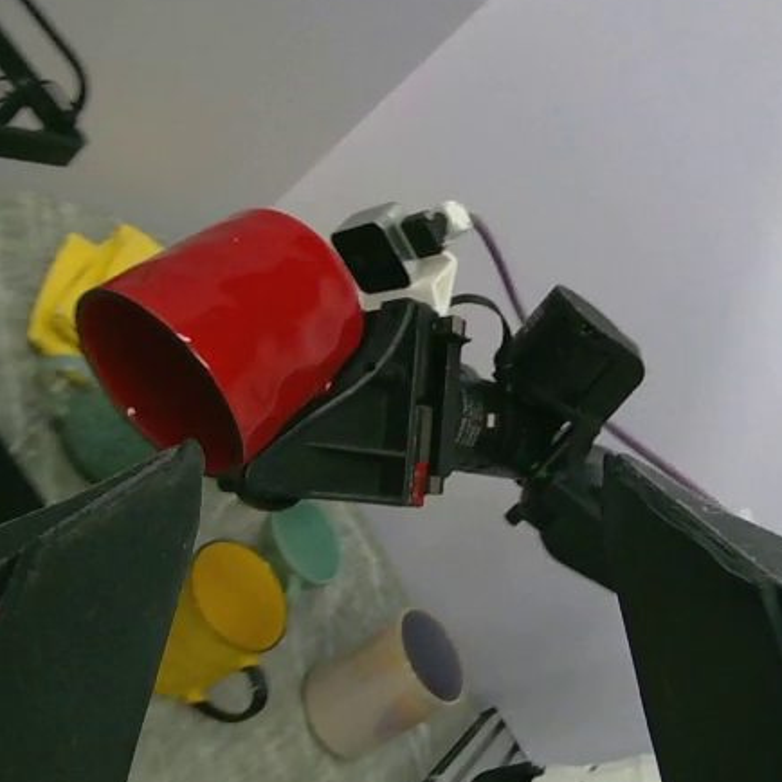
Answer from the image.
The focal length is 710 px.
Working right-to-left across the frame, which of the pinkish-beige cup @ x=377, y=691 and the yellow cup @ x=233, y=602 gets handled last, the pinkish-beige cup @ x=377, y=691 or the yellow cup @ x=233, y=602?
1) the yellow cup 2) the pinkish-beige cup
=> 1
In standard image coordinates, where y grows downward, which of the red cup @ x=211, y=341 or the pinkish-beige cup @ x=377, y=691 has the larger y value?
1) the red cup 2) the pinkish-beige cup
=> 2
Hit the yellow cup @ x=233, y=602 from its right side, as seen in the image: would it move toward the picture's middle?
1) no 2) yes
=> 1
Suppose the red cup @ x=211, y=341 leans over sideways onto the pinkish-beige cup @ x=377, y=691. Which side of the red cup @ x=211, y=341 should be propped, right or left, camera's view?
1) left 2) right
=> 2
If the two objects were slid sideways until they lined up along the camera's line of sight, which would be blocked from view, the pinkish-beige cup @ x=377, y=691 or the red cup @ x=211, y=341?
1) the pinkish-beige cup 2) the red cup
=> 1
